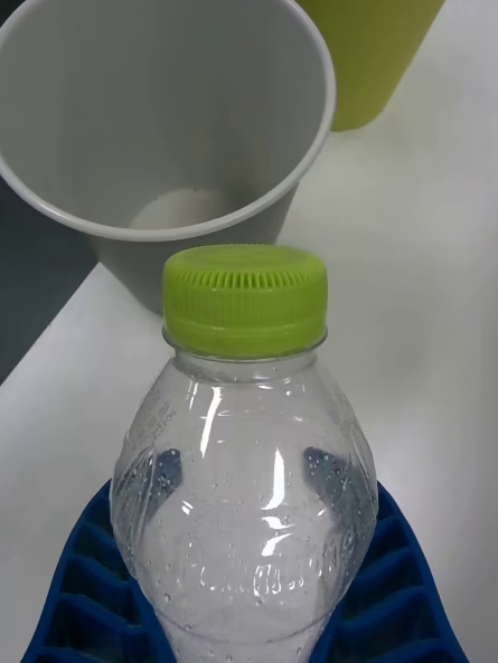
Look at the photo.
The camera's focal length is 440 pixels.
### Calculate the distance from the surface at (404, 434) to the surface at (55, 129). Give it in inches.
15.8 inches

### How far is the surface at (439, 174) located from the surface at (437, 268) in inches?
4.8 inches

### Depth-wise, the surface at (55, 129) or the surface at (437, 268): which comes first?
the surface at (55, 129)

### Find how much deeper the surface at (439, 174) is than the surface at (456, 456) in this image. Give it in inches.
3.5 inches

